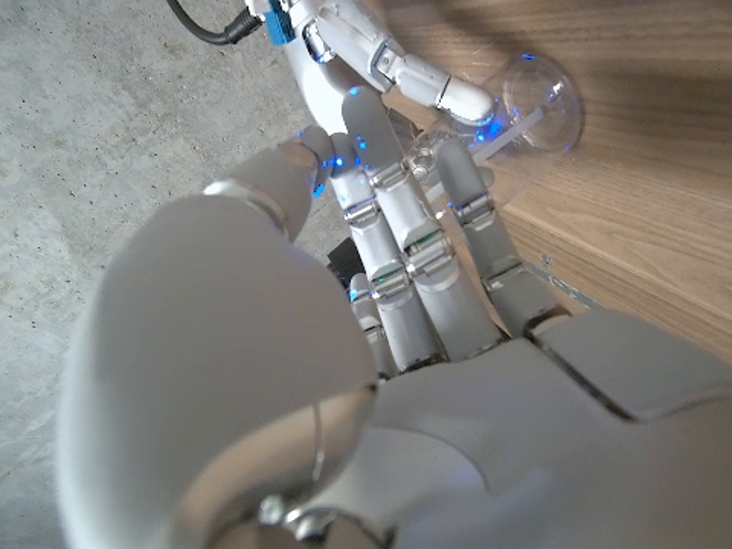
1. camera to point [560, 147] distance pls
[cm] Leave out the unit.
20.9
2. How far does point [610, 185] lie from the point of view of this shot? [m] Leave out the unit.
0.221
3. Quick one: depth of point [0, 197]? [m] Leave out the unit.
0.609
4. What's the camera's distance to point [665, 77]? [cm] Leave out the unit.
16.0
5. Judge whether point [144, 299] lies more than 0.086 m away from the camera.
no
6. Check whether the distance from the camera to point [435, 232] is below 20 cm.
yes
